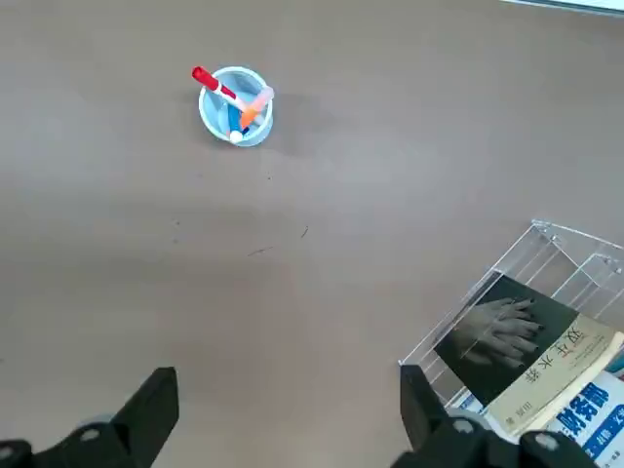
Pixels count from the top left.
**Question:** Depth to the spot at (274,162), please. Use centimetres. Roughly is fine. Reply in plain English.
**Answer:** Seen from the camera, the spot at (274,162) lies at a depth of 57 cm.

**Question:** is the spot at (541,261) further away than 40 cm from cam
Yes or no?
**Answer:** yes

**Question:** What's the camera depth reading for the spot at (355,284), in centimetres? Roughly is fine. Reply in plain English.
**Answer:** The spot at (355,284) has a depth from the camera of 60 cm.

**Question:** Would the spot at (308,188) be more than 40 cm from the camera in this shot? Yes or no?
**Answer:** yes

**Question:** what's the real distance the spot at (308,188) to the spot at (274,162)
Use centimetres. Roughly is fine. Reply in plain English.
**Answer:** The actual distance between the spot at (308,188) and the spot at (274,162) is close to 6 cm.

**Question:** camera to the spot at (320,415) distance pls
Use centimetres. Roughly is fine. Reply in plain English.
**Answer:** The z-distance from the camera to the spot at (320,415) is 62 cm.

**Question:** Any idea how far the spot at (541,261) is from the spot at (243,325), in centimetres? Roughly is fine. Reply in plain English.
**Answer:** distance from the spot at (541,261) to the spot at (243,325) is roughly 49 cm

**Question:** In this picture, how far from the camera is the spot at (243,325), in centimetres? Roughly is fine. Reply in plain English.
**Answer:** The spot at (243,325) appears at a camera distance of 60 cm.

